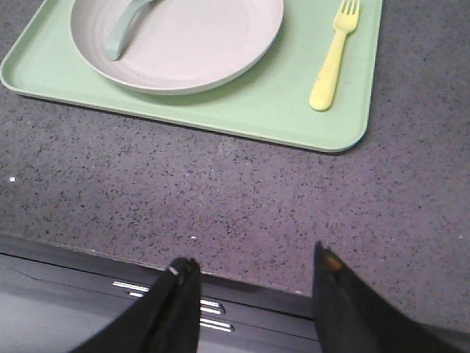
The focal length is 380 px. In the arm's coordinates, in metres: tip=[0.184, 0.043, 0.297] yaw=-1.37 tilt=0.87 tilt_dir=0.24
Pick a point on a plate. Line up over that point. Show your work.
Plate: pixel (187, 45)
Spot straight below the gripper: (268, 349)
Offset right in the picture: about -0.075 m
Offset up in the picture: about 0.301 m
Picture right, in the arm's axes = (cos(yaw), sin(yaw)) = (cos(-1.37), sin(-1.37)) = (0.199, -0.980)
Picture up, in the arm's axes = (-sin(yaw), cos(yaw)) = (0.980, 0.199)
Move = offset right * picture right + offset up * picture up = -0.075 * (0.199, -0.980) + 0.301 * (0.980, 0.199) = (0.280, 0.133) m
New position = tip + move = (0.184, 0.043) + (0.280, 0.133) = (0.464, 0.176) m
Length of the move = sqrt(0.280^2 + 0.133^2) = 0.310 m
Lined up before moving (within 0.02 m)? 0.310 >= 0.02, so no
